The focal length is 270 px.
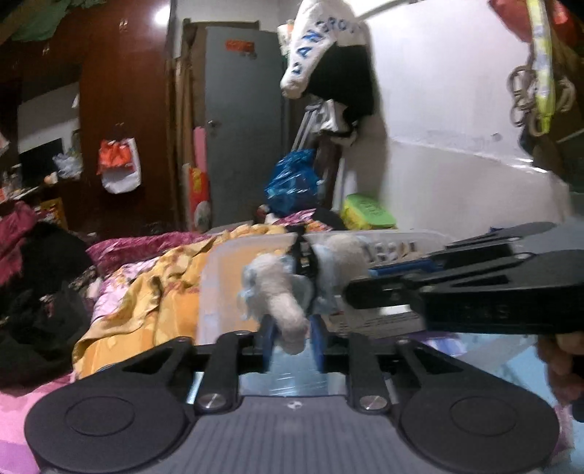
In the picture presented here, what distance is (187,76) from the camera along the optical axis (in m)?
2.02

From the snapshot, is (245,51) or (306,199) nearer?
(306,199)

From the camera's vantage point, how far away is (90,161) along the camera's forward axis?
170.4cm

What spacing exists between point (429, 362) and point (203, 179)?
2.54 meters

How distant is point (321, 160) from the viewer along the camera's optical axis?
1651 mm

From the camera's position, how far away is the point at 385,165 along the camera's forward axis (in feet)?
3.94

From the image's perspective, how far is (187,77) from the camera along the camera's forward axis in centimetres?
202.6

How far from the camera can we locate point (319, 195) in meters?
1.58

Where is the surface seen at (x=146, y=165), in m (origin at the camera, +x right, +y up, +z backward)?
(-1.192, 0.766, -1.914)

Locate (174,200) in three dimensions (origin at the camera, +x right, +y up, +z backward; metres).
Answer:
(-1.011, 0.502, -2.157)

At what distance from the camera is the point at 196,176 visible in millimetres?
2280

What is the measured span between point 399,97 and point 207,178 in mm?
1891

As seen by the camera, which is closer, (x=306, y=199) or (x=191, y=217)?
(x=306, y=199)

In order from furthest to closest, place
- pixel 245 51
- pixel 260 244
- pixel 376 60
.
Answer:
1. pixel 245 51
2. pixel 376 60
3. pixel 260 244

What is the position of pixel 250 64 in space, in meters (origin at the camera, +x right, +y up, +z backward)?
(-0.394, 1.835, -2.063)

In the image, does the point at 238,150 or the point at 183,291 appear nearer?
the point at 183,291

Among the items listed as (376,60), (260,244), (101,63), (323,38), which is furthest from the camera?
(101,63)

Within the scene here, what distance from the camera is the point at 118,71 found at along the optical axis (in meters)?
1.45

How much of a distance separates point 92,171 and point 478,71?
258.6 cm

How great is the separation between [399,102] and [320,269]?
1.18 m

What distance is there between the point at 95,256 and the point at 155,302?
0.51 metres

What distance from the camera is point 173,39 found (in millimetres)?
1790

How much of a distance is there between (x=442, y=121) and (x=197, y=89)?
220.6 centimetres
